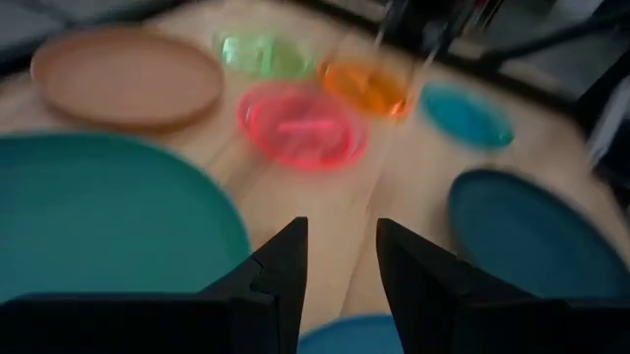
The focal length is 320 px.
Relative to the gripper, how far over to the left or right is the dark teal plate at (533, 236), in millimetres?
Right 235 millimetres.
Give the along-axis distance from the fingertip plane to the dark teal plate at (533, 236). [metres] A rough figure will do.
About 0.22 metres.
